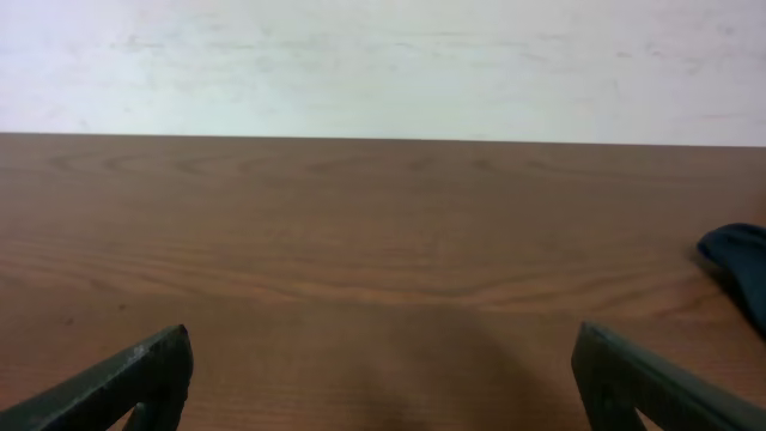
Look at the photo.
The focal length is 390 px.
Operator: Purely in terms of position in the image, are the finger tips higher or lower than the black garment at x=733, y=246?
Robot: Lower
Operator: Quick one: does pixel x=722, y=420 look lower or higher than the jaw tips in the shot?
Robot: Lower
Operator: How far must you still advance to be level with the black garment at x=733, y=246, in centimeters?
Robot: 21.7
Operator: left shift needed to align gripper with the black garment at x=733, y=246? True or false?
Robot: False
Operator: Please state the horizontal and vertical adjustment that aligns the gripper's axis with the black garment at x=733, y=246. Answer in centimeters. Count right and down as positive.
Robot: [30.0, 9.0]
